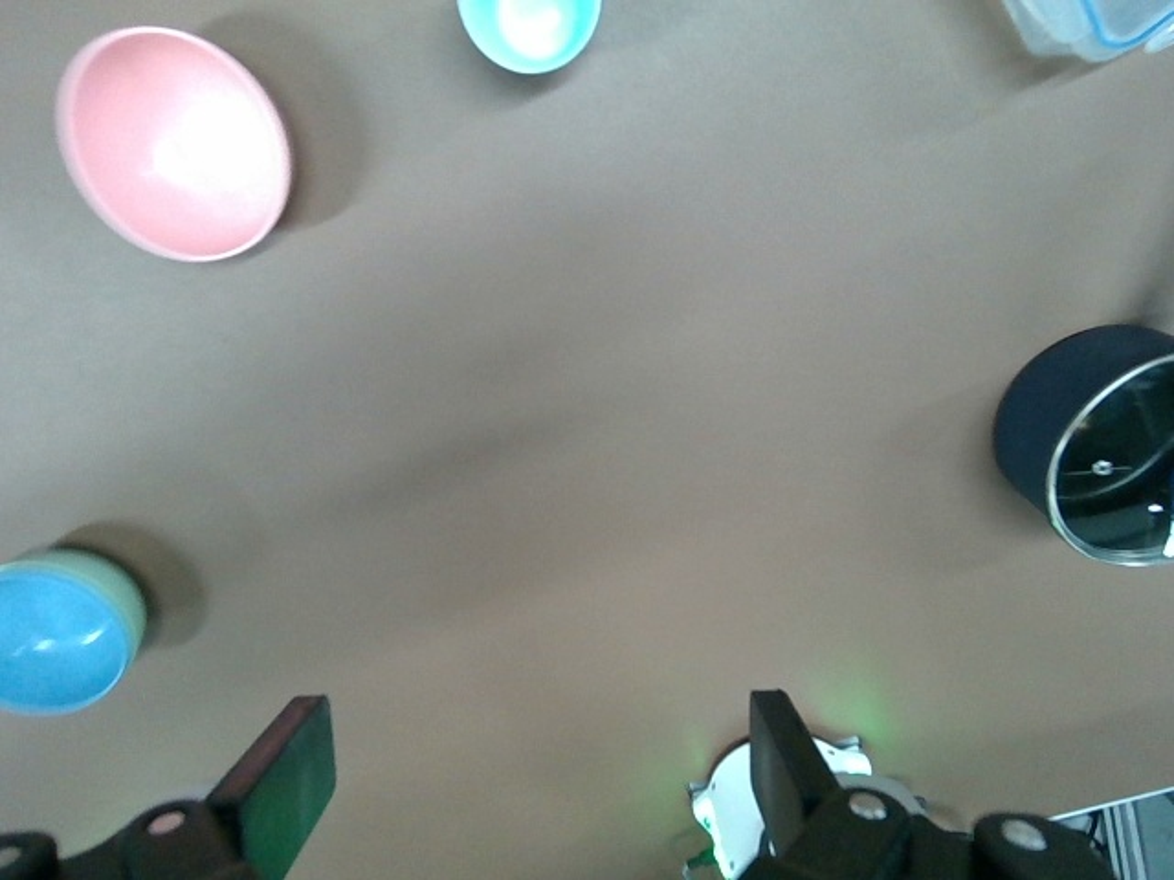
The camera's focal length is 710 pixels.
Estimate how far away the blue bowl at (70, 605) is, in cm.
61.2
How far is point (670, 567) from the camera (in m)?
0.628
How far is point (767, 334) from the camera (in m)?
0.542
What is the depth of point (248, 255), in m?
0.519
